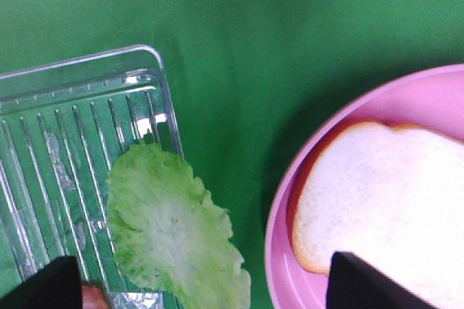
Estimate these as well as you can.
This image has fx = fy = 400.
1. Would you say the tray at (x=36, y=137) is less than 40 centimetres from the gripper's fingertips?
yes
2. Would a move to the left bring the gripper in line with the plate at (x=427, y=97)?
no
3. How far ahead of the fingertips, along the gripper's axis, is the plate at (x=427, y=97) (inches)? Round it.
Estimated 5 inches.
